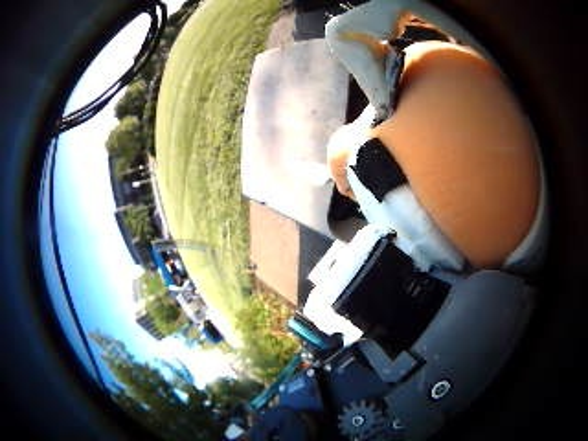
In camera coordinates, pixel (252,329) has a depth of 154cm.
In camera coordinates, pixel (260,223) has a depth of 152cm.
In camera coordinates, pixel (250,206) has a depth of 152cm.
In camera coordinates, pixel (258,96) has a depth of 38cm.
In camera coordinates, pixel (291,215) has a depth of 49cm.
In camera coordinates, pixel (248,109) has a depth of 43cm.
